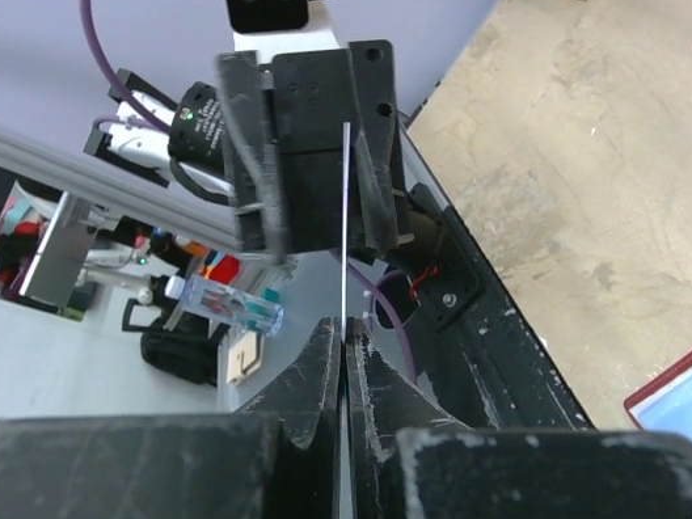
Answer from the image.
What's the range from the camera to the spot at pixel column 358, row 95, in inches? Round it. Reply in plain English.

Close to 10 inches.

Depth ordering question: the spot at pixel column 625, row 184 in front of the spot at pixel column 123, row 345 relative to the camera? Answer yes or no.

Yes

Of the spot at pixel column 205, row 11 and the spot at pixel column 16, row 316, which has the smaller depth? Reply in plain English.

It's the spot at pixel column 205, row 11.

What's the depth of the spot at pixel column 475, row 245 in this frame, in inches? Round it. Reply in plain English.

Estimated at 20 inches.

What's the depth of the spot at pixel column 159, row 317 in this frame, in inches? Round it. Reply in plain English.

Approximately 75 inches.

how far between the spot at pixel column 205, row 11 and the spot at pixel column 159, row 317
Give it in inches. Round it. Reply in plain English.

Estimated: 58 inches.

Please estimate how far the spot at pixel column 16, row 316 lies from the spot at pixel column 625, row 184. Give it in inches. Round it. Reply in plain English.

They're about 119 inches apart.

